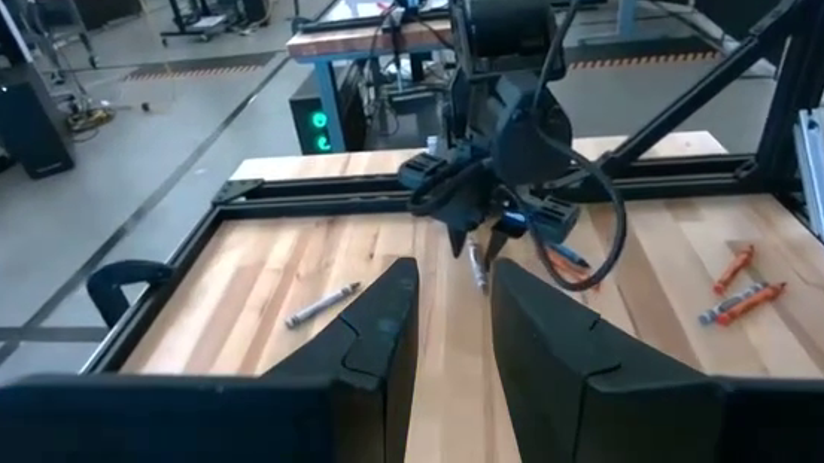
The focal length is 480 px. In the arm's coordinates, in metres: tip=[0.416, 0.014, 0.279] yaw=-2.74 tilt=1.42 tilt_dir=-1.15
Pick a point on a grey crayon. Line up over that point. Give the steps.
Grey crayon: pixel (310, 308)
Spot straight below the gripper: below the image
Gap right in the image ≈ -0.156 m
Gap up in the image ≈ 0.303 m
Image right, in the arm's axes = (cos(yaw), sin(yaw)) = (cos(-2.74), sin(-2.74)) = (-0.920, -0.391)
Image up, in the arm's axes = (-sin(yaw), cos(yaw)) = (0.391, -0.920)
Move = gap right * image right + gap up * image up = -0.156 * (-0.920, -0.391) + 0.303 * (0.391, -0.920) = (0.262, -0.218) m
New position = tip + move = (0.416, 0.014) + (0.262, -0.218) = (0.678, -0.204) m
Length of the move = sqrt(0.262^2 + (-0.218)^2) = 0.341 m
Lined up to begin with (within 0.02 m)? 0.341 >= 0.02, so no
